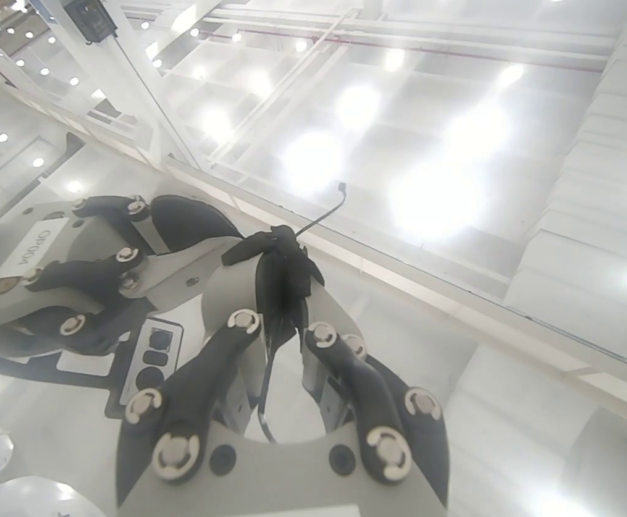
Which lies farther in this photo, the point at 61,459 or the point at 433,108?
the point at 433,108

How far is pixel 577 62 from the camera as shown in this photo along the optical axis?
445.3 centimetres

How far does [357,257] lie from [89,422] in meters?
4.80

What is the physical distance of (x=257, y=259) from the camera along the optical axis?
4.36 inches

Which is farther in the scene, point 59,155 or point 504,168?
point 59,155

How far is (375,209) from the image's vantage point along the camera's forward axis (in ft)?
16.23

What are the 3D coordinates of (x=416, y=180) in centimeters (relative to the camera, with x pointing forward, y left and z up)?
(486.1, -169.5, 131.0)

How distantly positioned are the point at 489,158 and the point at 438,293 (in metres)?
2.28

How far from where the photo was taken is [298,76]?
18.468 feet

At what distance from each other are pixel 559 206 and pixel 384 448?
19.107ft

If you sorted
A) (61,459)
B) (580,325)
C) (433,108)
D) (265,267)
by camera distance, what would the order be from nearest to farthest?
(265,267), (61,459), (580,325), (433,108)

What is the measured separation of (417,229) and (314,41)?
14.288ft

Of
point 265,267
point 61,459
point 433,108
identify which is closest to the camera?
point 265,267

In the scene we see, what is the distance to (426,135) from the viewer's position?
16.068 ft

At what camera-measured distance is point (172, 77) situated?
5737mm

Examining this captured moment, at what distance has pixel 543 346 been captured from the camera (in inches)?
170.20

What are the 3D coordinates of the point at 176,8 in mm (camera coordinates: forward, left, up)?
(5424, 2795, 5033)

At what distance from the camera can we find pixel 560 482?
13.161ft

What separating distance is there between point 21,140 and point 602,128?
10.02 meters

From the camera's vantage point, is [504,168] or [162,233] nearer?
[162,233]

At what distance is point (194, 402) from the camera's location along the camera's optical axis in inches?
2.58

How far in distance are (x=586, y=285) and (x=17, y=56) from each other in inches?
416.91

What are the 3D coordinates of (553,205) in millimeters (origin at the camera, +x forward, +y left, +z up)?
(4565, -3599, 782)
